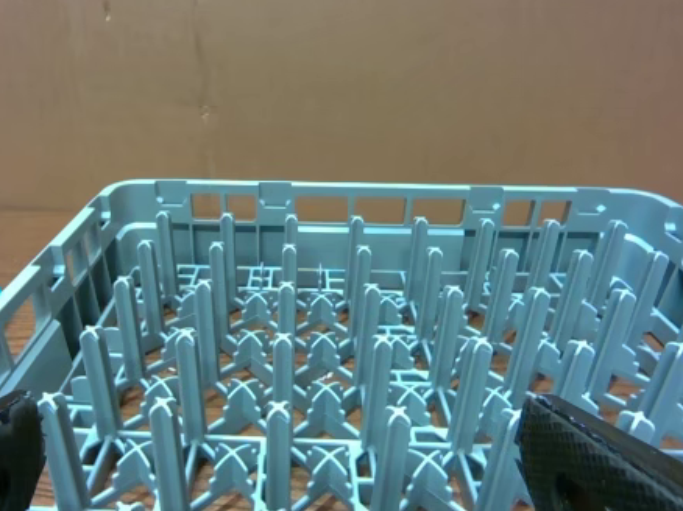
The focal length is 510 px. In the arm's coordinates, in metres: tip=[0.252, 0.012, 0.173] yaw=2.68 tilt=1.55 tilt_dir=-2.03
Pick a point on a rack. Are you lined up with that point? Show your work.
Rack: at (379, 363)
Going straight down, the gripper lands: below the image
Offset right in the image ≈ 0.051 m
Offset up in the image ≈ 0.142 m
Image right, in the arm's axes = (cos(yaw), sin(yaw)) = (cos(2.68), sin(2.68)) = (-0.895, 0.445)
Image up, in the arm's axes = (-sin(yaw), cos(yaw)) = (-0.445, -0.895)
Move = offset right × image right + offset up × image up = 0.051 × (-0.895, 0.445) + 0.142 × (-0.445, -0.895) = (-0.109, -0.104) m
Target = tip + move = (0.252, 0.012) + (-0.109, -0.104) = (0.143, -0.092) m
Length of the move = √((-0.109)² + (-0.104)²) = 0.151 m
Lined up (within 0.02 m)? 0.151 ≥ 0.02, so no
